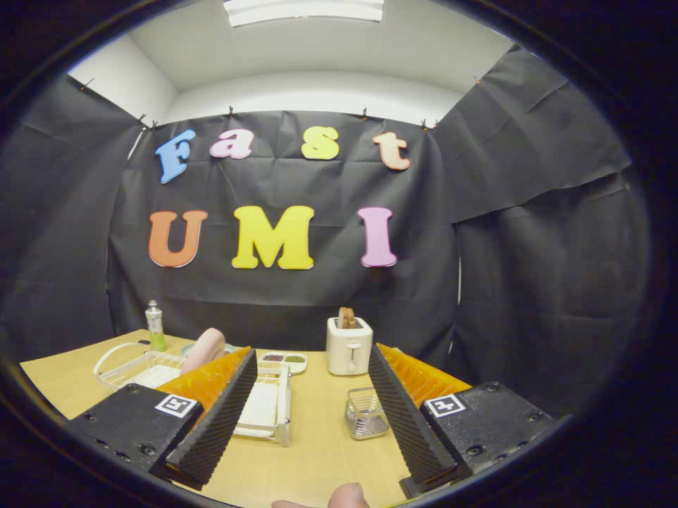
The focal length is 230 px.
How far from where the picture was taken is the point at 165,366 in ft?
1.348

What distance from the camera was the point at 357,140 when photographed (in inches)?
38.25

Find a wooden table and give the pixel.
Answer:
(317, 452)

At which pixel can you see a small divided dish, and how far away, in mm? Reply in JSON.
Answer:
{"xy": [284, 360], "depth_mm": 620}

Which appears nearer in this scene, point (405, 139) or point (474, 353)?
point (474, 353)

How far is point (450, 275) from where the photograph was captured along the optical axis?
3.122 feet

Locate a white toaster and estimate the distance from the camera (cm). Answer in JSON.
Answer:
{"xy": [349, 345], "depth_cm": 56.5}

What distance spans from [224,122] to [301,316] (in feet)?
3.799

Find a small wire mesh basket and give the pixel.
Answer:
(366, 414)

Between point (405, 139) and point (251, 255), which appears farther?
point (405, 139)

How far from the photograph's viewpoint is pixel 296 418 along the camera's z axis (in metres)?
0.319

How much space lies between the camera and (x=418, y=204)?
980 millimetres

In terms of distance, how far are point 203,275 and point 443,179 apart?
1216mm

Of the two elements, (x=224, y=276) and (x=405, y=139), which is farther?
(x=405, y=139)

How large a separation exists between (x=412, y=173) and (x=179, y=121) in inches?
52.35

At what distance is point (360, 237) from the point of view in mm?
925

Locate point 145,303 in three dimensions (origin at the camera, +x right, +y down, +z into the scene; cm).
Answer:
(-87.3, 25.7, 72.6)

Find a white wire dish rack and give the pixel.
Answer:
(129,366)

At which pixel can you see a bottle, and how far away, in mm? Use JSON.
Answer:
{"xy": [154, 325], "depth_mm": 532}

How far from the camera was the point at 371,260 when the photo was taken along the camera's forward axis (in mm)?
922

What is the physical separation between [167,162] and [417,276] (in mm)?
1353

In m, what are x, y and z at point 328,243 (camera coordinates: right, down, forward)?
(-0.043, -0.047, 0.902)

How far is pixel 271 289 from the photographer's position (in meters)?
0.843
